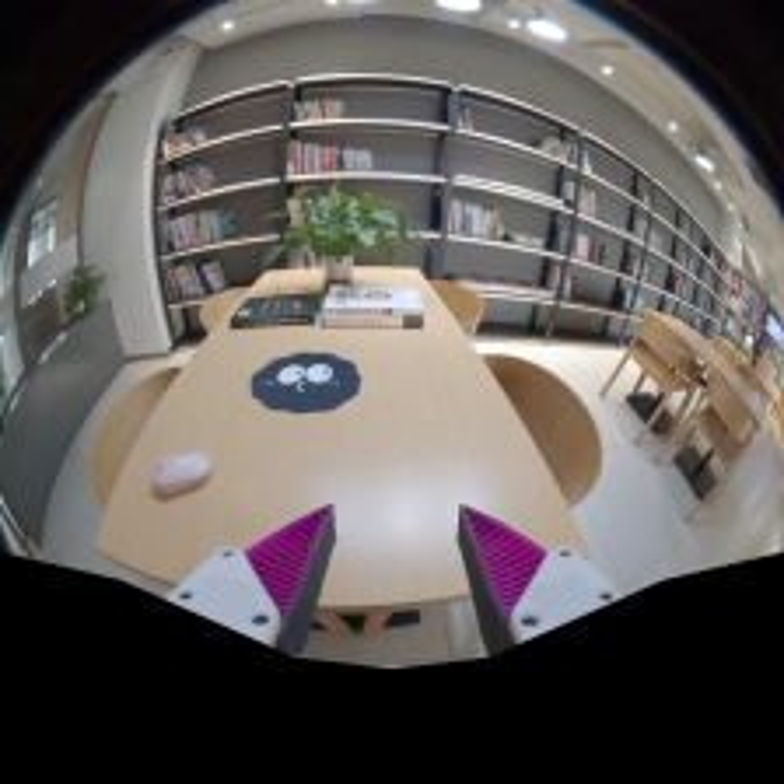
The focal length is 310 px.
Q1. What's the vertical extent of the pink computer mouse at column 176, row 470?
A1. 3.6 cm

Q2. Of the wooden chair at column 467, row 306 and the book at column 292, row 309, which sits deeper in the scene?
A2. The wooden chair

